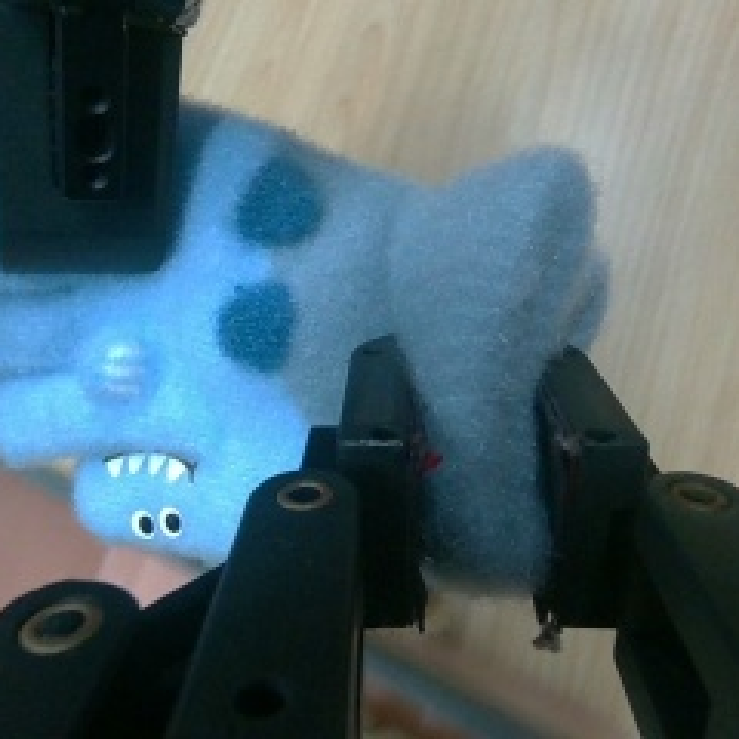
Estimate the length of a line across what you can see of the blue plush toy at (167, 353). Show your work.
Physical size ≈ 7.4 cm
Edges: (125, 540), (222, 111)
Apparent size = sqrt((222 - 125)^2 + (540 - 111)^2) = 440 px
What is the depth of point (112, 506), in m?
0.119
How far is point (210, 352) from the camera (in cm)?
10.9
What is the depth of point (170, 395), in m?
0.119
